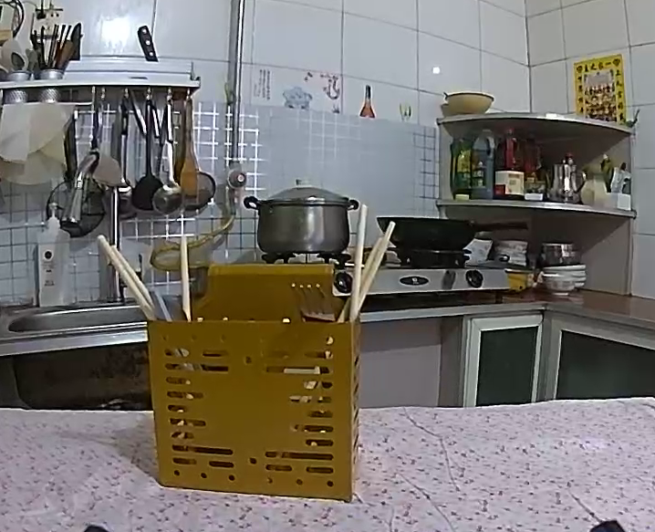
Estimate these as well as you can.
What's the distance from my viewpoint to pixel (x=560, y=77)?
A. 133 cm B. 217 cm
B
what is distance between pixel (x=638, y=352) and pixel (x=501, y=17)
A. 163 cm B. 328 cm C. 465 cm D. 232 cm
A
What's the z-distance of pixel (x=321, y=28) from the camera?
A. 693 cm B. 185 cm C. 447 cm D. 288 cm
B
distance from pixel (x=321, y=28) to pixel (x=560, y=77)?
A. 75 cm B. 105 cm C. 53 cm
B
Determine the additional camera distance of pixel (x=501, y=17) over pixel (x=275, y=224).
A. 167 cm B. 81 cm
B
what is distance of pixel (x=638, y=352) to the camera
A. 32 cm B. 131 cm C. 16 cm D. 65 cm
B
